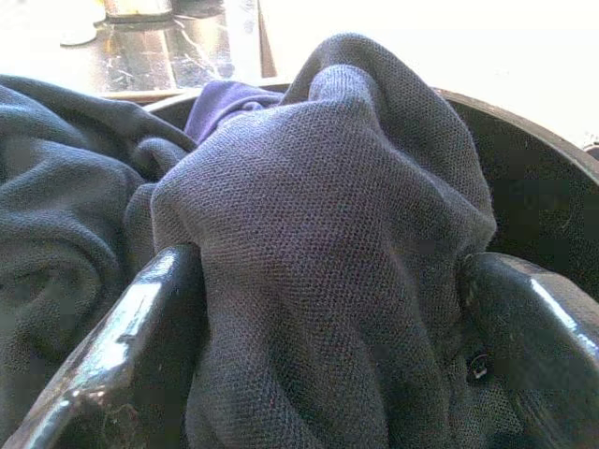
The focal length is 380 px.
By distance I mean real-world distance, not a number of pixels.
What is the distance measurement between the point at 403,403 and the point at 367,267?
0.032 m

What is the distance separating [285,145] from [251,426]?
0.056 metres

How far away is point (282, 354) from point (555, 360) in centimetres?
4.8

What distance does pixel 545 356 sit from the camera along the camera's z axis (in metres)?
0.065

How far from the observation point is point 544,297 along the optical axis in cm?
6.8

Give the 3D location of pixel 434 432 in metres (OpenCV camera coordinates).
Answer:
(0.029, 0.046, 0.083)

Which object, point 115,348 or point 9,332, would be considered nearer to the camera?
point 115,348

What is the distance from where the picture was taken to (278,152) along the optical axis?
0.082 metres

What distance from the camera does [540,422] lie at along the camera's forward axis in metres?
0.063

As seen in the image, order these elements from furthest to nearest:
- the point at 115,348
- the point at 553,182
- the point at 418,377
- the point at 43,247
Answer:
the point at 553,182 > the point at 43,247 > the point at 418,377 > the point at 115,348

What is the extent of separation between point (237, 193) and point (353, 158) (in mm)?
26

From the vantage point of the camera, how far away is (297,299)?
0.074 m

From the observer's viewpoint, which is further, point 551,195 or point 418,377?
point 551,195

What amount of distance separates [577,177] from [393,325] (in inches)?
6.22

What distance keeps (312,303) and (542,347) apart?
0.137 feet

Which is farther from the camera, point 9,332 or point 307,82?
point 307,82

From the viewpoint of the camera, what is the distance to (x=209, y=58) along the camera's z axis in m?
0.494

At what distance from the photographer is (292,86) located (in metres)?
0.125

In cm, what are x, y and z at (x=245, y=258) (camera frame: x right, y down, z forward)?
(-1.2, 0.7, 7.7)

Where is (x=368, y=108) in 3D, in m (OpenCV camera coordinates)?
(0.015, -0.027, 0.089)

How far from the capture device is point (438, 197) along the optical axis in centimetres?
9.1

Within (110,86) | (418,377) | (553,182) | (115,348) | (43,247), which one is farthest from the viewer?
(110,86)

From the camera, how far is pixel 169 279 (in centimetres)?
7.8
